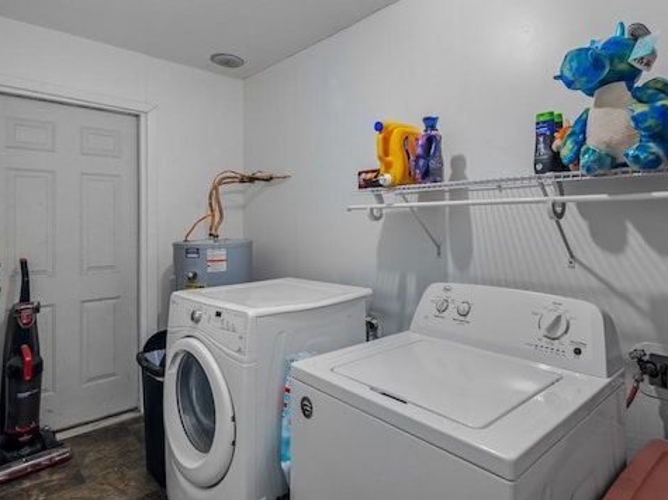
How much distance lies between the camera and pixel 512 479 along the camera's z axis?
75 centimetres

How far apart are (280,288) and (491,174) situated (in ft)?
3.59

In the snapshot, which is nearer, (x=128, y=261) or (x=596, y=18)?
(x=596, y=18)

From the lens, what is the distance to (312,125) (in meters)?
2.50

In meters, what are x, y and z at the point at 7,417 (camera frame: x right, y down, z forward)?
(-1.62, 0.84, 2.33)

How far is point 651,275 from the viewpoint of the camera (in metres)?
1.20

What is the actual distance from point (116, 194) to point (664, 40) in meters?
2.87

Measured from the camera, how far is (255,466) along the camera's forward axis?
4.91ft

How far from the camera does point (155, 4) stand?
2105 millimetres

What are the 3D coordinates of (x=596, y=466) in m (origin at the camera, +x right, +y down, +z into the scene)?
(0.63, 0.52, 0.98)

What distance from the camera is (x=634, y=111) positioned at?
935 mm

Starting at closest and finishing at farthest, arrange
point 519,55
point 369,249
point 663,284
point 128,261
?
point 663,284 < point 519,55 < point 369,249 < point 128,261

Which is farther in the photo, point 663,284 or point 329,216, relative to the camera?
point 329,216

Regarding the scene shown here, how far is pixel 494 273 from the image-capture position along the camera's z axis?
1.62 metres

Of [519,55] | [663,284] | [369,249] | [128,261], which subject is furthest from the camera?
[128,261]

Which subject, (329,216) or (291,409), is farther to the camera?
(329,216)

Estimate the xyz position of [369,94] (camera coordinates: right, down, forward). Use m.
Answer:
(0.19, -0.81, 2.13)

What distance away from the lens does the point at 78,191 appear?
104 inches

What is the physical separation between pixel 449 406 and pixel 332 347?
2.65 feet

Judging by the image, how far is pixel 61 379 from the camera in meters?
2.66

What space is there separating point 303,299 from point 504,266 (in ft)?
2.66

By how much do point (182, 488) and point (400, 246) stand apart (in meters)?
1.35

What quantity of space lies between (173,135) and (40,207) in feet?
2.82
